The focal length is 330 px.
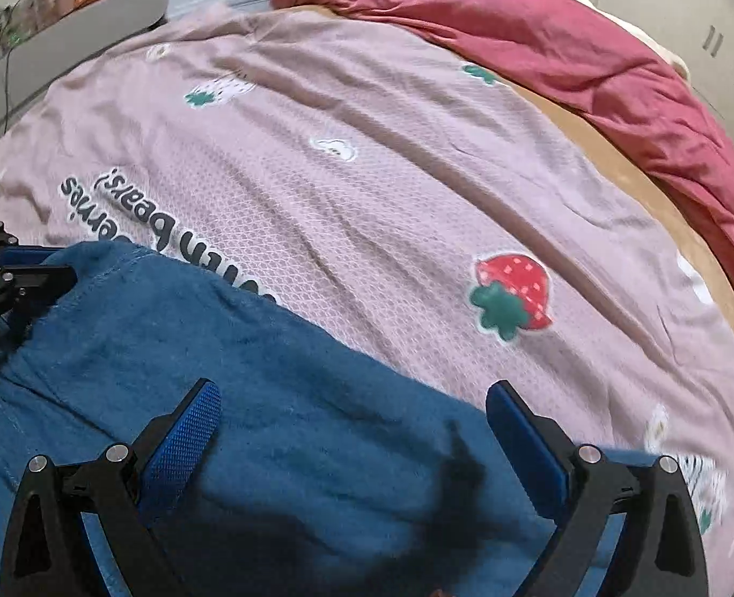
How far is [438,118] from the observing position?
9.15 inches

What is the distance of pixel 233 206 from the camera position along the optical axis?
0.171 m

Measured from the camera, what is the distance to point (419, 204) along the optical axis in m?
0.195

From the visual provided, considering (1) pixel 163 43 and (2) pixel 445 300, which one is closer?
(2) pixel 445 300

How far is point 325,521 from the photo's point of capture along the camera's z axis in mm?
110

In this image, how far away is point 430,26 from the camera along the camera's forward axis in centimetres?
37.8

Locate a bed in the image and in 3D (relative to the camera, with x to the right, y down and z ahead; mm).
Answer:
(410,181), at (29, -76, 206)

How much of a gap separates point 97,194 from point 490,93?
337 mm

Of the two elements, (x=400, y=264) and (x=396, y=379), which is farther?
(x=400, y=264)

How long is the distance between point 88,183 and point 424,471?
0.288 metres

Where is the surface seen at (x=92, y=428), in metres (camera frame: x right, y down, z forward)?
(-0.120, 0.059, 0.098)

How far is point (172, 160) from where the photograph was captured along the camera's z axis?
0.183m

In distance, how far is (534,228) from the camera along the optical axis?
0.195m

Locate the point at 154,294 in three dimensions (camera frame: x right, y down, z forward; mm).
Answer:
(-99, -1, 131)

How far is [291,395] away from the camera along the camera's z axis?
0.129 m

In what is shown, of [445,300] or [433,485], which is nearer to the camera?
[433,485]

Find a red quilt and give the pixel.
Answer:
(571, 47)

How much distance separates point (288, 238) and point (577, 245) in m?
0.193

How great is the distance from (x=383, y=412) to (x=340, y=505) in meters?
0.044
